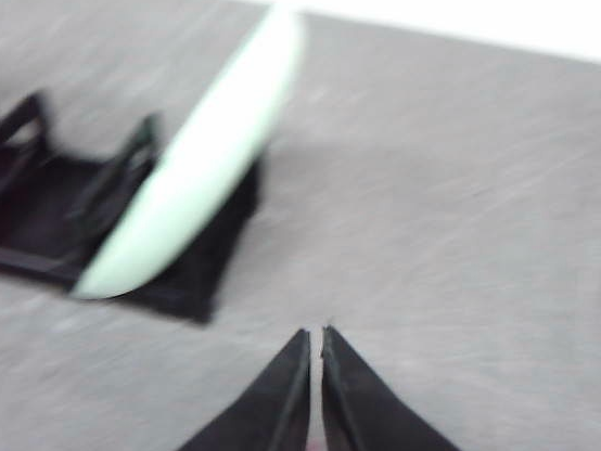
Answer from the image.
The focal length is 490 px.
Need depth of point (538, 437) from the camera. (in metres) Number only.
0.283
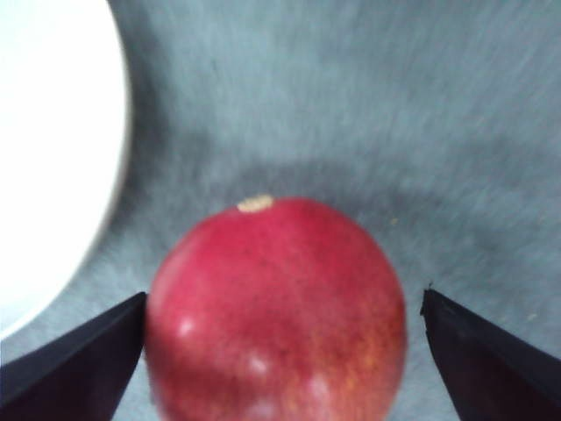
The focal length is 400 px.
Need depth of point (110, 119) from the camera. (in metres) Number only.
0.159
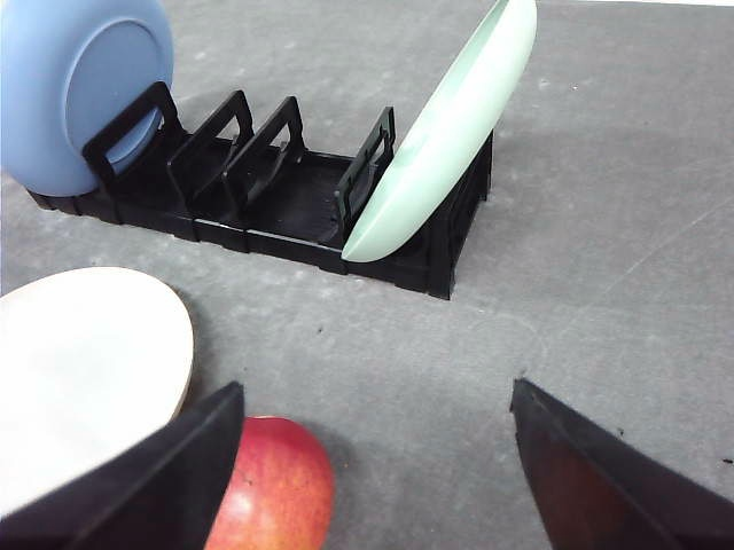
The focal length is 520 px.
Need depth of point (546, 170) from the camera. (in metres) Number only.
0.437
